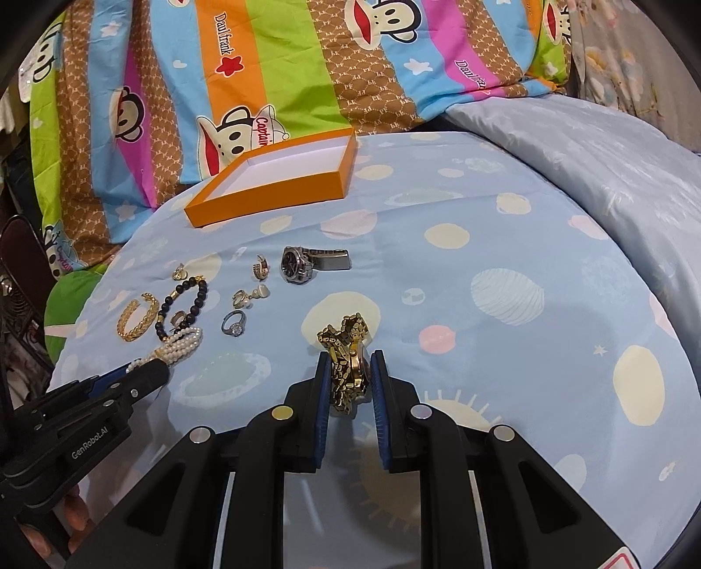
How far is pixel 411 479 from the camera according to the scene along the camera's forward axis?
3.80 inches

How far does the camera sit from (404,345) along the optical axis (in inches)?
5.63

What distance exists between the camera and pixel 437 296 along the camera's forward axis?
16.1cm

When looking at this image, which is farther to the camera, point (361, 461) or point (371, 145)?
point (371, 145)

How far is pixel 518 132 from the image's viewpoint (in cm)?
27.0

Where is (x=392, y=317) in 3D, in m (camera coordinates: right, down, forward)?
(0.024, 0.013, 0.158)

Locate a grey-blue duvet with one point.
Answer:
[590, 145]

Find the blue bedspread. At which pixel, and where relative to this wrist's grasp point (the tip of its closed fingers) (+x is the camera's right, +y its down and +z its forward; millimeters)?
(503, 245), offset (112, -74, 50)

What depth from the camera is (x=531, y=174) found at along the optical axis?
25.1 cm

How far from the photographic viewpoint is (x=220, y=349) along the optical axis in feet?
0.548

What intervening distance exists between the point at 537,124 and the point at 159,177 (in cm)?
82.4

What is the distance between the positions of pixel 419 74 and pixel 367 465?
0.687 m

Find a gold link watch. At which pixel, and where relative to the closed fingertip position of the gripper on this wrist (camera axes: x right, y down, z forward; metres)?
[347,363], offset (-0.003, -0.006, -0.011)

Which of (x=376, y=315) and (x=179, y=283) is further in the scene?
(x=179, y=283)

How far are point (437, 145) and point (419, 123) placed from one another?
14.5 cm

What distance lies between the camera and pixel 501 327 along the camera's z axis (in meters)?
0.136

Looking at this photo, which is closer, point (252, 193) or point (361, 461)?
point (361, 461)

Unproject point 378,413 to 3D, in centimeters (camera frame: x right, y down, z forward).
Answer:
(0.9, 4.0, 8.6)

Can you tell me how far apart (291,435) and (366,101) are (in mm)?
591

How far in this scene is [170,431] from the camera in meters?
0.128
